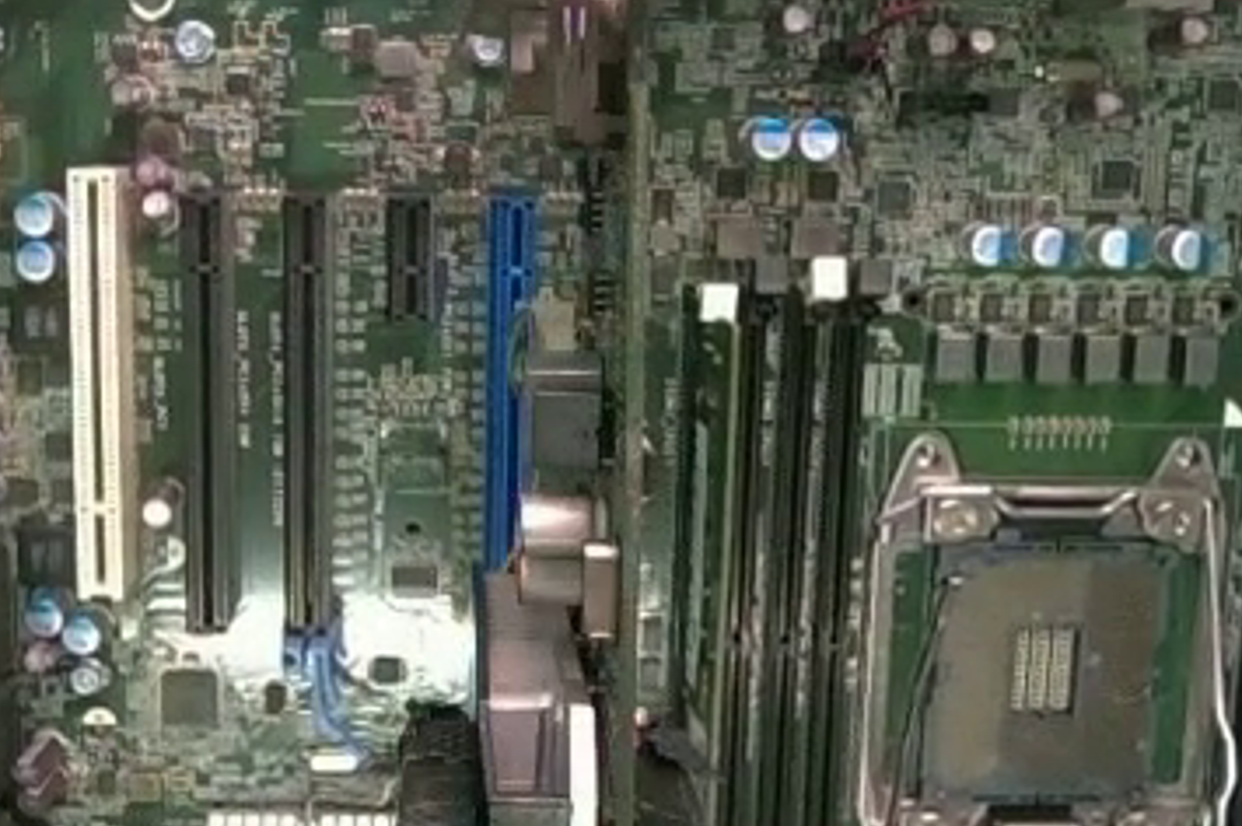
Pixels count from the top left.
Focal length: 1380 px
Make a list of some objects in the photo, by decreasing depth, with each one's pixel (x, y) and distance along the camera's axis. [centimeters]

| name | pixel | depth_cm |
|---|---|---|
| blue capacitor | [43, 614] | 28.0 |
| blue capacitor | [1044, 246] | 27.5 |
| blue capacitor | [1114, 250] | 27.4 |
| black memory slot | [208, 243] | 27.2 |
| black expansion slot | [411, 257] | 27.2 |
| blue capacitor | [767, 138] | 27.0 |
| blue expansion slot | [512, 222] | 27.0 |
| black memory slot | [302, 218] | 27.0 |
| blue capacitor | [33, 215] | 26.9 |
| white expansion slot | [96, 197] | 26.4 |

